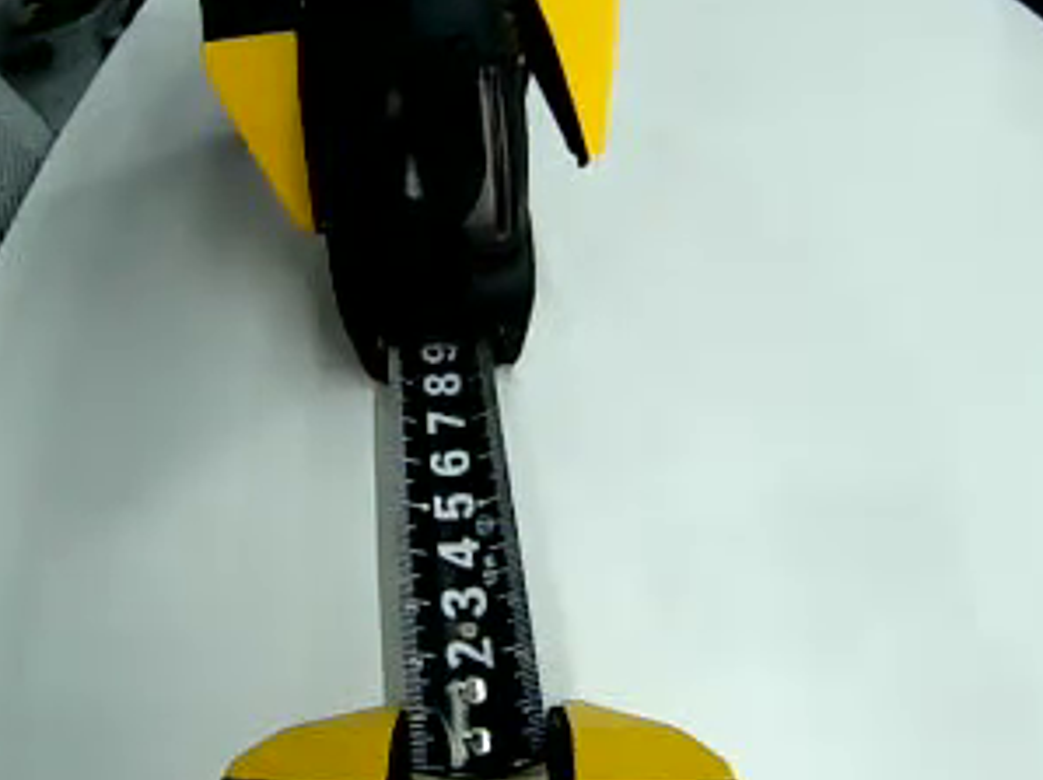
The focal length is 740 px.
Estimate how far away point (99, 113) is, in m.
0.259
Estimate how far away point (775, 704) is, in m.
0.125
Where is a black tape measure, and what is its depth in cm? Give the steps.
Position in the image: (460, 582)
Endpoints: (399, 569), (520, 551)
Apparent size = √((520 - 399)² + (569 - 551)²) = 122 px
Real size ≈ 2.3 cm
Depth = focal length · real size / apparent size = 740 · 2.3 / 122 = 14.0 cm
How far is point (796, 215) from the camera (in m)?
0.207
